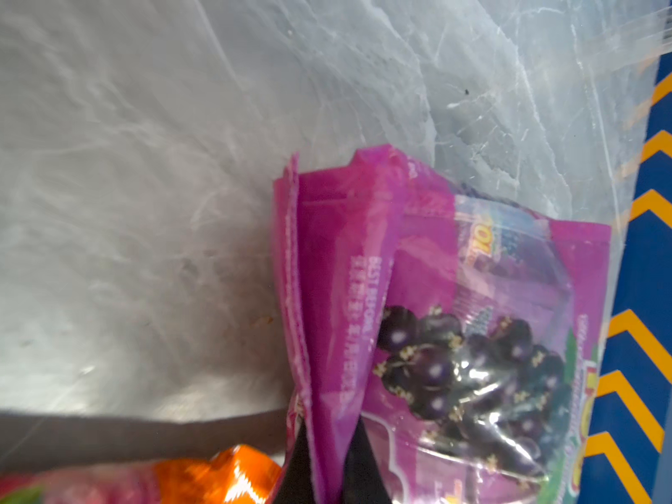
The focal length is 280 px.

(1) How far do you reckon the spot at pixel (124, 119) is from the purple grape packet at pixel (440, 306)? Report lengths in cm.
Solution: Just about 12.0 centimetres.
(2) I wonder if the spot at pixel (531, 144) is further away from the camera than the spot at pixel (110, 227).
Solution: yes
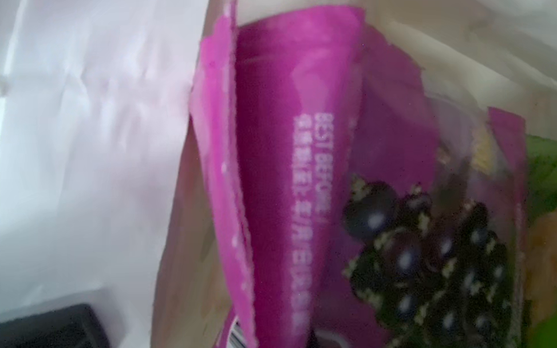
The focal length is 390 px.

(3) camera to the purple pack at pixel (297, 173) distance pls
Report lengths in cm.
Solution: It's 7.5 centimetres away.
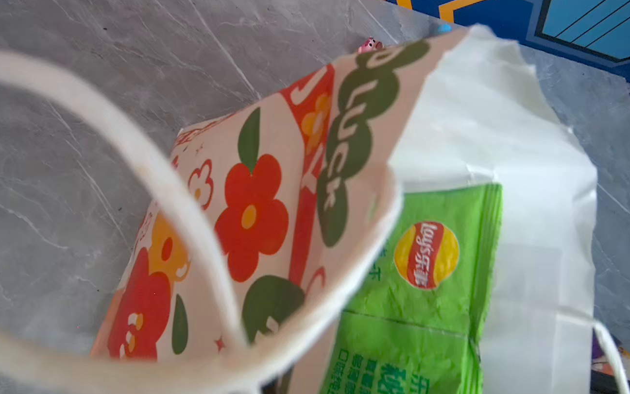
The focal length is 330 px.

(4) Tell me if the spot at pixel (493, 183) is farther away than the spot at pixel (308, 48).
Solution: no
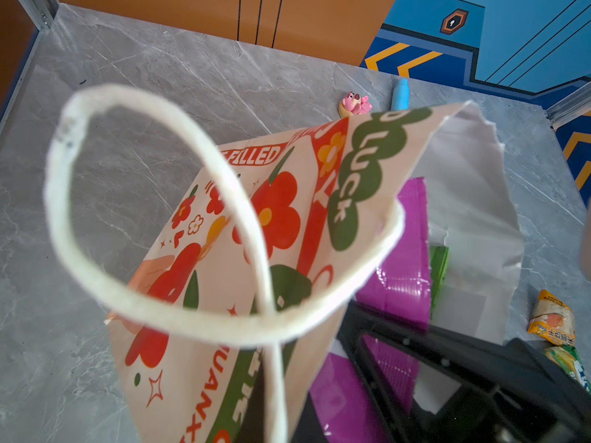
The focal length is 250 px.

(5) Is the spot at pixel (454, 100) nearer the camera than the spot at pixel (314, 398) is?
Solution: no
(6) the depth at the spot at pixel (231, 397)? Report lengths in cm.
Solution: Depth: 10.3 centimetres.
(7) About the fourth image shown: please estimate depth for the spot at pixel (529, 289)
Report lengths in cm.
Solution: Looks like 48.9 centimetres.
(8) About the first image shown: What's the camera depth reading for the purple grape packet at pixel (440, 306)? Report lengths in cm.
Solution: About 9.9 centimetres.
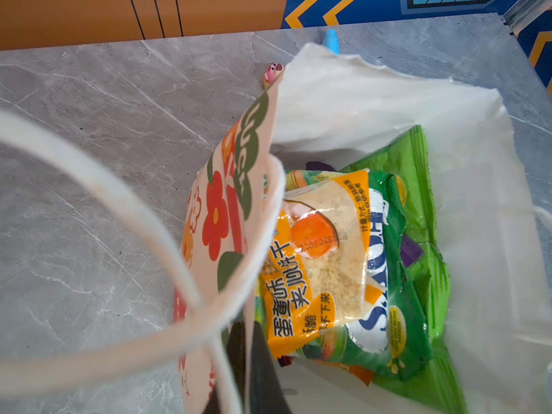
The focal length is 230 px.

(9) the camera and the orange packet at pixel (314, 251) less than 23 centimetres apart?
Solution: yes
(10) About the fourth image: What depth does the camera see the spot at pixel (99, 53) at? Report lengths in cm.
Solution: It's roughly 39.7 centimetres from the lens.
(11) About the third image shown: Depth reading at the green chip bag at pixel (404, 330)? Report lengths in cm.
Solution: 16.9 centimetres, roughly.
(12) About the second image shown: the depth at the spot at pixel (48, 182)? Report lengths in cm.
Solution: About 9.3 centimetres.
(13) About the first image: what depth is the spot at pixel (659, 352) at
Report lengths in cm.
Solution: Around 39.0 centimetres.
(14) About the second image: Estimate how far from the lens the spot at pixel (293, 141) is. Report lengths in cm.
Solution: It's 7.5 centimetres away.
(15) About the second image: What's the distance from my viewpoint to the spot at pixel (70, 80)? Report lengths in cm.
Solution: The depth is 9.3 centimetres.
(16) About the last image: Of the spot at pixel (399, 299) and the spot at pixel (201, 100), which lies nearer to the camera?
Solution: The spot at pixel (399, 299) is closer.
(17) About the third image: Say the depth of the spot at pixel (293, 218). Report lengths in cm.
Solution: Approximately 11.1 centimetres.
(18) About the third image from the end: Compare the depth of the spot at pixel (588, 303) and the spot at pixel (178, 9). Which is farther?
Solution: That's the spot at pixel (178, 9).
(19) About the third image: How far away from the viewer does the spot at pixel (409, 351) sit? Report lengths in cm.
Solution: 16.3 centimetres.
